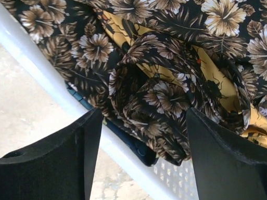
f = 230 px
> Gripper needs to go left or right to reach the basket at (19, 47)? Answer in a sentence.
Aligning the TCP with the basket at (19, 47) requires a shift to the left.
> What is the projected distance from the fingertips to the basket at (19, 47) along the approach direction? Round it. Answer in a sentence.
The remaining forward travel before the fingers are even with the basket at (19, 47) is 4 centimeters.
